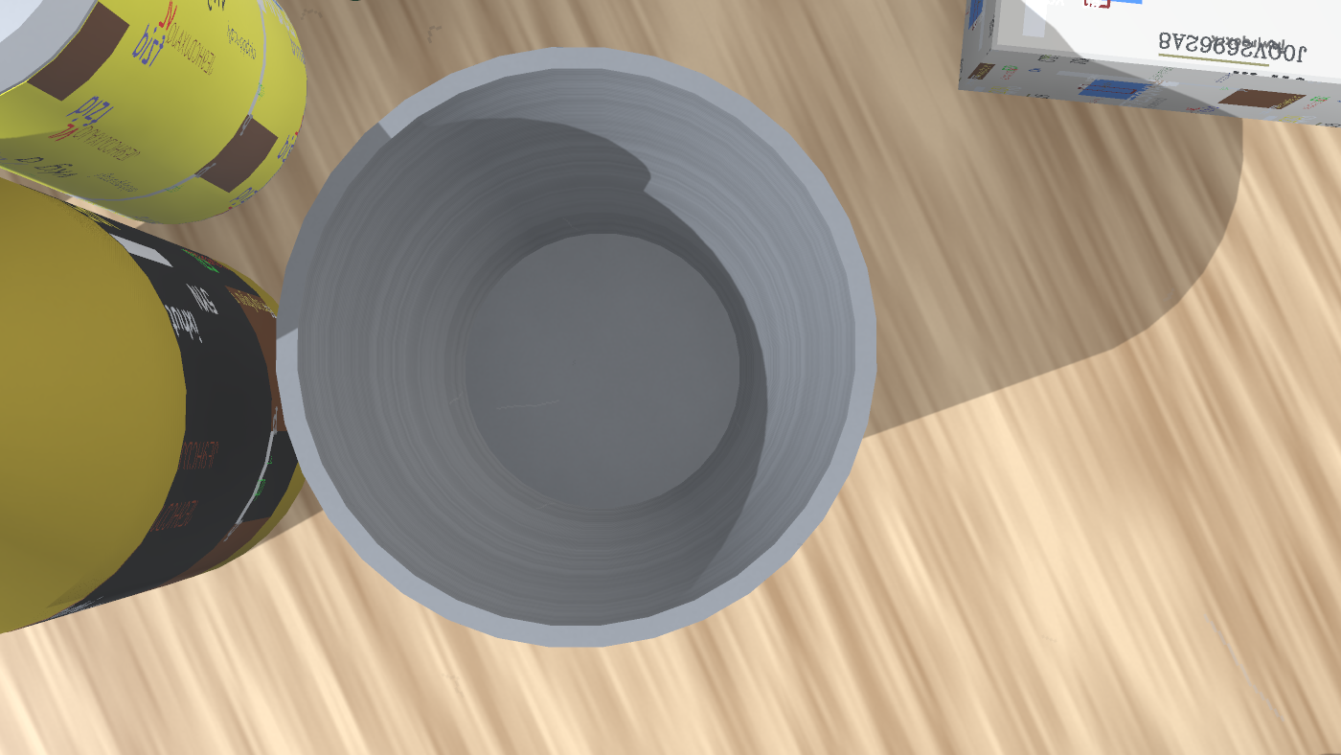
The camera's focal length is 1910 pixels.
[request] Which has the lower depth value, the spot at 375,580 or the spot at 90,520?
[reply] The spot at 90,520
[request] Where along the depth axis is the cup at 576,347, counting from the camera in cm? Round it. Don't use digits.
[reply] Thirty-seven centimetres
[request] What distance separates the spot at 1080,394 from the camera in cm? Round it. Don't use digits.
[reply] Thirty-seven centimetres
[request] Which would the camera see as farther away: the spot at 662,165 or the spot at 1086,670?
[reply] The spot at 1086,670
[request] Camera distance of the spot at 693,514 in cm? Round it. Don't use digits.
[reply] Thirty-three centimetres
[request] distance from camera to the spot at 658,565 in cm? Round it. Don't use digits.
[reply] Thirty centimetres
